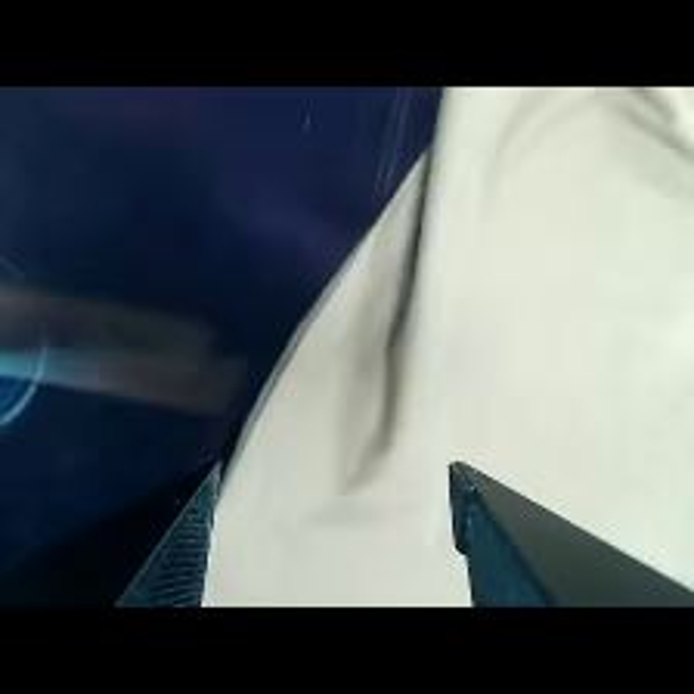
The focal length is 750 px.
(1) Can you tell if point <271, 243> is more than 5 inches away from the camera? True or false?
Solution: true
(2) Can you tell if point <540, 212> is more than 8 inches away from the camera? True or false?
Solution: true
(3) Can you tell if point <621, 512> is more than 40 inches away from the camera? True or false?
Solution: false
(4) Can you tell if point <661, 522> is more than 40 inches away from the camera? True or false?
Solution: false
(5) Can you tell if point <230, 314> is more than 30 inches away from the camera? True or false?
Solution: false
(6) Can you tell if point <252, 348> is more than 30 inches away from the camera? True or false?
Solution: false
